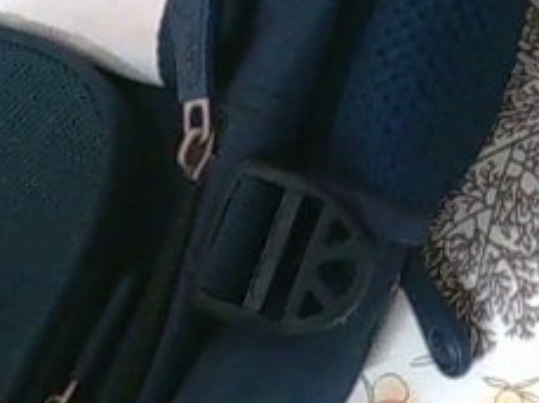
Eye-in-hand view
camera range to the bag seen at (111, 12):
9.1 inches
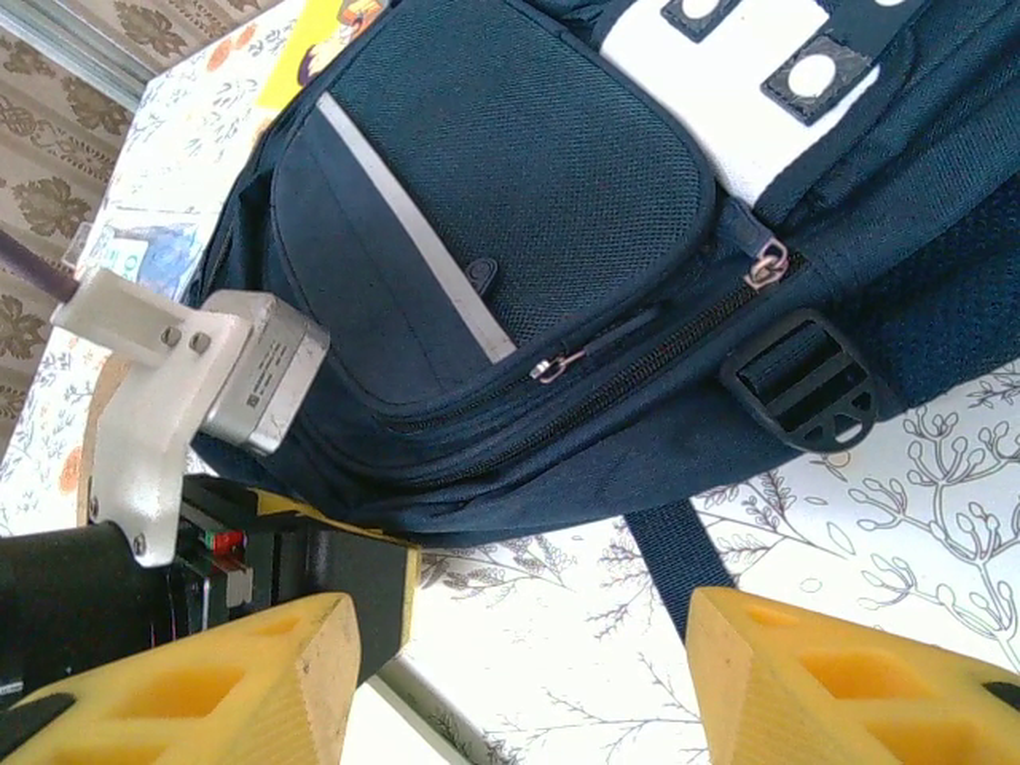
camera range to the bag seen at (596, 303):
7.8 inches
